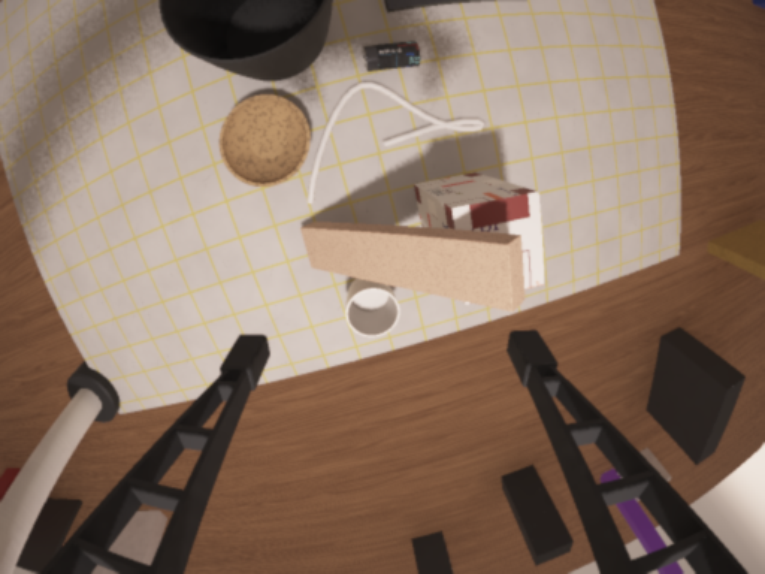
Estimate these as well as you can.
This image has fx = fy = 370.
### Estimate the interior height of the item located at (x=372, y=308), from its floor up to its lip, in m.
0.047

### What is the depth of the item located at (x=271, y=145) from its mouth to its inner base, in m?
0.024

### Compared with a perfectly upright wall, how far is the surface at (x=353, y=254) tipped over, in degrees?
38

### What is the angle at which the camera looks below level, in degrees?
67

